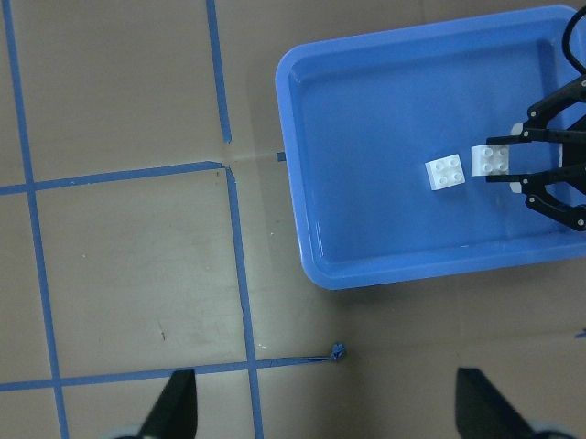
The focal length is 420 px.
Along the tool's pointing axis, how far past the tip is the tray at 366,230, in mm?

In the pointing direction, the distance still to close between the jaws and the tray at 366,230 is 333 mm.

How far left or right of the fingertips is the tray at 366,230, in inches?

Measured sideways from the fingers, the position of the tray at 366,230 is 2.6 in to the right.

